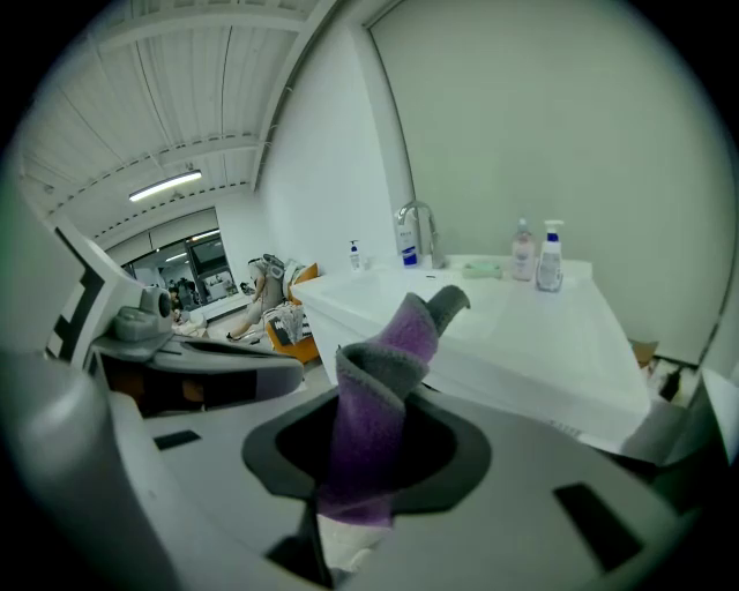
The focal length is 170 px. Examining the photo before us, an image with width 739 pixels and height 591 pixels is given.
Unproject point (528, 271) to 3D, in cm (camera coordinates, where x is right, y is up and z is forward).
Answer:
(44.7, 7.4, 39.5)

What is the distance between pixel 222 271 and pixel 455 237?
4673 millimetres

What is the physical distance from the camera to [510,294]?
1.188 ft

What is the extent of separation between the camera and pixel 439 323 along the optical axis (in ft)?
0.313

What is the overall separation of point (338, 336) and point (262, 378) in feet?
1.679

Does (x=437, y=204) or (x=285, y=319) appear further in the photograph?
(x=285, y=319)

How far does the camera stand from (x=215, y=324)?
315.6 centimetres

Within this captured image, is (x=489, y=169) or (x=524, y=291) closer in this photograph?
(x=524, y=291)

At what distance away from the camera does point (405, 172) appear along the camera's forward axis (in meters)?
0.807

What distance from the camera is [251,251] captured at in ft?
11.336

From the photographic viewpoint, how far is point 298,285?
2.551 feet

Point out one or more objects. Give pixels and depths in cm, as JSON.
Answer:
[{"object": "purple cloth", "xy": [388, 371], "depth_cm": 8.2}]

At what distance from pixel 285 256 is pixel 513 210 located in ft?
9.517

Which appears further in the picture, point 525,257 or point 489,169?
point 489,169

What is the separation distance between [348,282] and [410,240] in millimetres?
310

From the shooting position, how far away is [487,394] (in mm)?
171

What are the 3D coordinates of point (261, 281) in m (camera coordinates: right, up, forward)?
(-1.300, 0.200, 1.871)

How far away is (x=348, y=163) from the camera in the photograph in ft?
2.962
